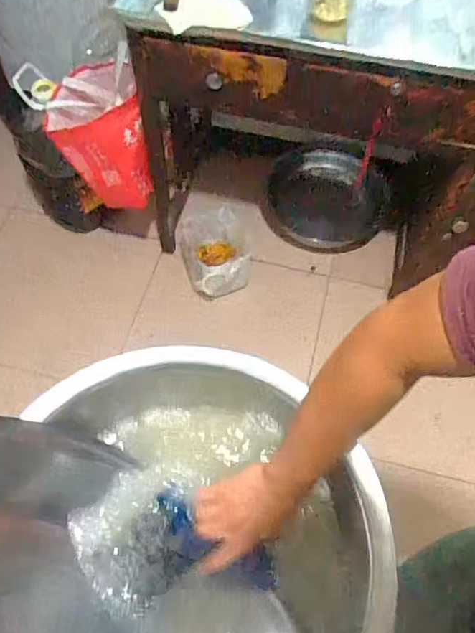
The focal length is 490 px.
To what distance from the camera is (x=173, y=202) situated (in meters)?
1.58

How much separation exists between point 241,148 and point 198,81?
0.25 metres

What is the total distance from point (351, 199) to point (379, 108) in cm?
35.3

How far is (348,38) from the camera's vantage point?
104.9 centimetres

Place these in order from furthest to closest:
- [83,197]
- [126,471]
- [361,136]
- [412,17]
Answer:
[83,197] > [361,136] > [412,17] > [126,471]

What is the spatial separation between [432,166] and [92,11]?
1149 mm

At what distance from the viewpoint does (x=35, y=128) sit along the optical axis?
1543 millimetres

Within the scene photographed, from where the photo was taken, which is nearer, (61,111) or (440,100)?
(440,100)

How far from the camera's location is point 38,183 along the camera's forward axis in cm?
172.6

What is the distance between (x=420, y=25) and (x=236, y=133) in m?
0.48

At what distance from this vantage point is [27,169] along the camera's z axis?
1.67 metres

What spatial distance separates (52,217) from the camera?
1.74 metres

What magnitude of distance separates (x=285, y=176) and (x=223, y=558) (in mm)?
1104

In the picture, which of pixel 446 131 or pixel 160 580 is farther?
pixel 446 131

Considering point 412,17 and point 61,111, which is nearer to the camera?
point 412,17

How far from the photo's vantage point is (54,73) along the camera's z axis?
6.403 feet

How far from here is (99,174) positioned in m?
1.42

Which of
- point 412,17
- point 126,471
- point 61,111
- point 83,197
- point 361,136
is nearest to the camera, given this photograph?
point 126,471

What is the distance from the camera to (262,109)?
1.20 m

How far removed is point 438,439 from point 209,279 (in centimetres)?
83.5

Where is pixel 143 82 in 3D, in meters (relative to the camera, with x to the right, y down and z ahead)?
(-0.223, -0.549, 1.197)

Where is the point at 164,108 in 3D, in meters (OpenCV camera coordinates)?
(-0.182, -0.516, 1.263)

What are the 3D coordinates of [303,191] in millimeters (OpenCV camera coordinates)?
(191, -360, 1456)
